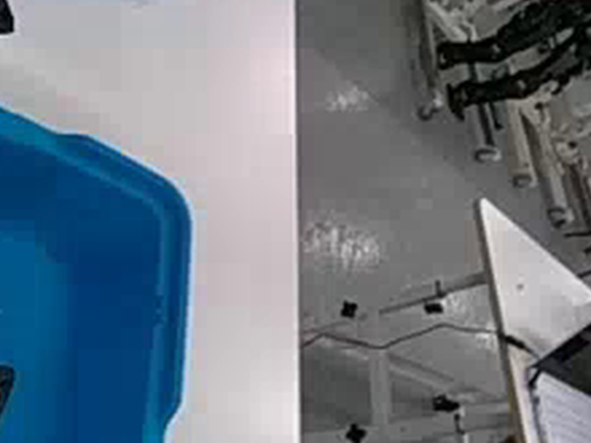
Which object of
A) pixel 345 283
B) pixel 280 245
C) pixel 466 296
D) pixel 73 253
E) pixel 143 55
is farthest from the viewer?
pixel 466 296

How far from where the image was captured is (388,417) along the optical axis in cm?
121.8

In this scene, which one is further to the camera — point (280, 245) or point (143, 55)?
point (280, 245)

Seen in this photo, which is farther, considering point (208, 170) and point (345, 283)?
point (345, 283)

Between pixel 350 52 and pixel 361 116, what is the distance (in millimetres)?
338

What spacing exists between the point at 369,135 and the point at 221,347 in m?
2.210

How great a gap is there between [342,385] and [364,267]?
513mm

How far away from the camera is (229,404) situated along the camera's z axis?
16.00 inches

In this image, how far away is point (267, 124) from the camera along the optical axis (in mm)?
546

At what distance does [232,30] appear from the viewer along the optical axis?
1.796 ft

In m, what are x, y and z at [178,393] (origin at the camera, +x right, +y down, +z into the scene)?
(-0.056, 0.082, 0.277)

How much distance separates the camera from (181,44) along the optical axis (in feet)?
1.585

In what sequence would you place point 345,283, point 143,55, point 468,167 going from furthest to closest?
1. point 468,167
2. point 345,283
3. point 143,55

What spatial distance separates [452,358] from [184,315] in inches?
93.66

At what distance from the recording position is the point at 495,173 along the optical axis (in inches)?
145.41

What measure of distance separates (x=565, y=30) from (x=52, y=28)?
134.58 inches

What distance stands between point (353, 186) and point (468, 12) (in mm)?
1987

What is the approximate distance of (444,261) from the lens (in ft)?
8.992

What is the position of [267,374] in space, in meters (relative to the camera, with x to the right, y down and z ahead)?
(-0.023, 0.115, 0.444)

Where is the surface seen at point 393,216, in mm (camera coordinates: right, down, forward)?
(398, -24, 2494)

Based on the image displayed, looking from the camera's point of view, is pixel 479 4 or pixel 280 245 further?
pixel 479 4

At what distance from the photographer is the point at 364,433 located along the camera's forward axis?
3.977 ft

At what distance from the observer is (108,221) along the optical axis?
31.3cm
